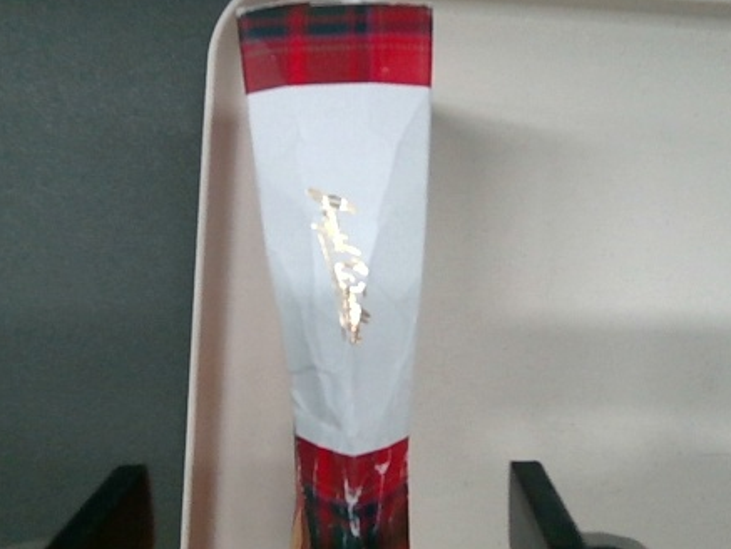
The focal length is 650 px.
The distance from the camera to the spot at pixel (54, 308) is 9.4 inches.
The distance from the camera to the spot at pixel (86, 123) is 9.3 inches.
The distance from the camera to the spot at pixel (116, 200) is 9.3 inches.
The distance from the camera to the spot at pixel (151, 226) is 9.3 inches.
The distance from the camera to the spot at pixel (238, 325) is 9.4 inches.
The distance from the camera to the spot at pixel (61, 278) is 9.4 inches.
